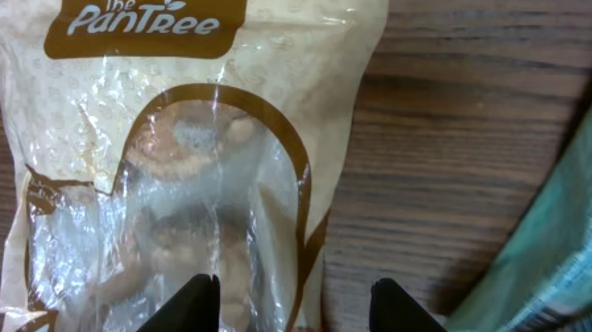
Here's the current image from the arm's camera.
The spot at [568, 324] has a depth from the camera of 0.124 meters.
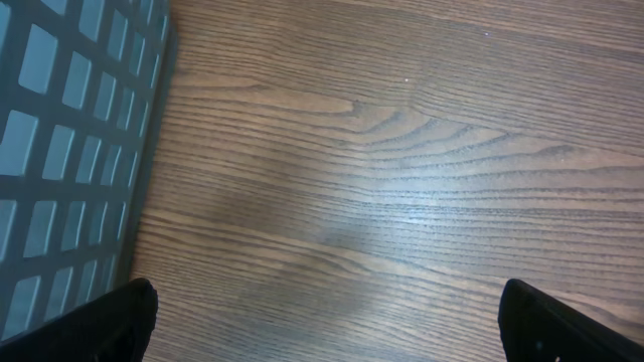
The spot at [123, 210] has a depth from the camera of 0.228 meters.
